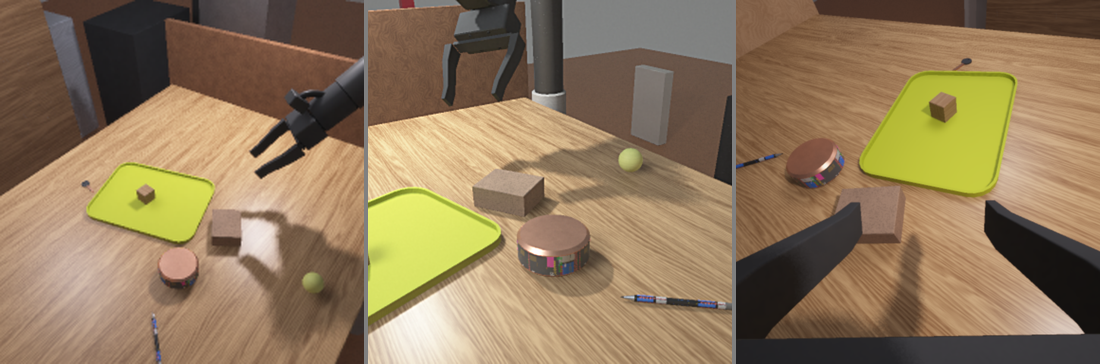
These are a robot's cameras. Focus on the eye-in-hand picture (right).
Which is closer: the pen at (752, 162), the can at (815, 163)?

The can.

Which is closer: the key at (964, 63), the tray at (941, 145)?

The tray.

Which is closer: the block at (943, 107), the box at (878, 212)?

The box.

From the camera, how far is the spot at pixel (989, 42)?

Roughly 522mm.

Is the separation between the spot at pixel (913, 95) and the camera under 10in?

No.

